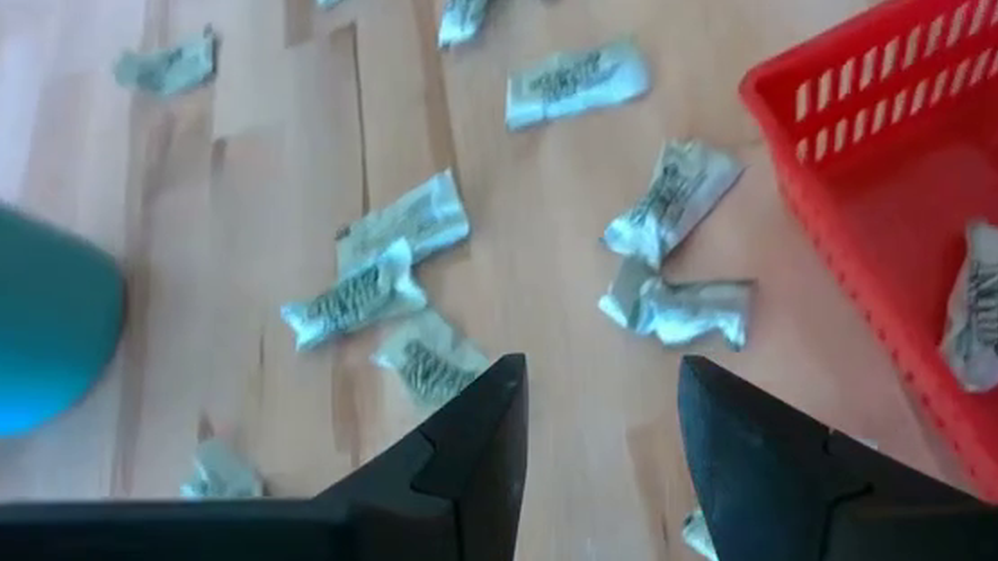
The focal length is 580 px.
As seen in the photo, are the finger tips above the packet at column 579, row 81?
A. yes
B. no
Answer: B. no
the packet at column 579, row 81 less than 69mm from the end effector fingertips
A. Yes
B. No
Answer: B. No
